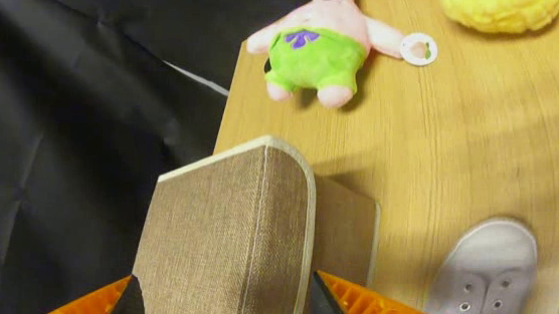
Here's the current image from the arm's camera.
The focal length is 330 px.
| lens-to-point at x=288, y=32 distance | 410 millimeters |
| box (x, y) | x=226, y=283 |
| d(the point at x=50, y=88, the point at x=458, y=175) | 934 millimeters |
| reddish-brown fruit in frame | no |
